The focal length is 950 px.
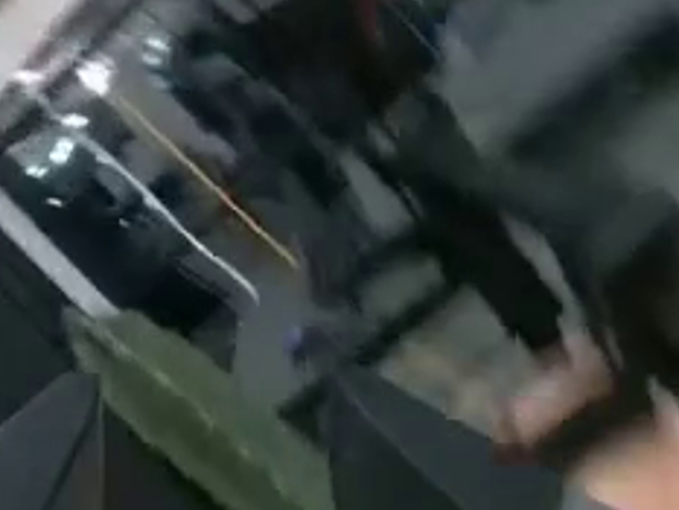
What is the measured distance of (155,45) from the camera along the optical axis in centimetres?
341.3

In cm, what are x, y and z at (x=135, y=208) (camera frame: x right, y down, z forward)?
(-77.9, -17.8, 354.2)

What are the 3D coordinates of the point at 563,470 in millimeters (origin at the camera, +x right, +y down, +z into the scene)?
(167, 167, 786)

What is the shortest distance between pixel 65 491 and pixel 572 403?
2.662ft

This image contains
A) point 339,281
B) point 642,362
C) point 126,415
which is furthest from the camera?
point 339,281

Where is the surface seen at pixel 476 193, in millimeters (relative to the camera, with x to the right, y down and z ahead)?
(108, -51, 826)

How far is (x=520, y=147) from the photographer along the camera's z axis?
46.46 inches

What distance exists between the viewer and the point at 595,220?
73.5cm

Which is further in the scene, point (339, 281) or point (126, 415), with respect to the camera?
point (339, 281)

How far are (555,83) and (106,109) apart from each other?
2516 mm

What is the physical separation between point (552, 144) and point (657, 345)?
46.0cm

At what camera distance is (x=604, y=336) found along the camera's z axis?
0.859m

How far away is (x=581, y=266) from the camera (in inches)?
28.89

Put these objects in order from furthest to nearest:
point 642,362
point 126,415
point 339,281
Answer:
point 339,281
point 642,362
point 126,415

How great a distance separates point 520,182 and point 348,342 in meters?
0.475

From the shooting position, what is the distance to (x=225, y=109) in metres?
3.507

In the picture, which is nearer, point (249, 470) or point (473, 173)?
point (249, 470)

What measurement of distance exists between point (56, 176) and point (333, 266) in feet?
7.692

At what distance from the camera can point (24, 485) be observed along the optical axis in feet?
0.236

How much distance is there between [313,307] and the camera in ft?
4.360

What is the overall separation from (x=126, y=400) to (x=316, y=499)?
0.133 metres

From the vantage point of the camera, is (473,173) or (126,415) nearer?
(126,415)

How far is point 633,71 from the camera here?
1.190 meters
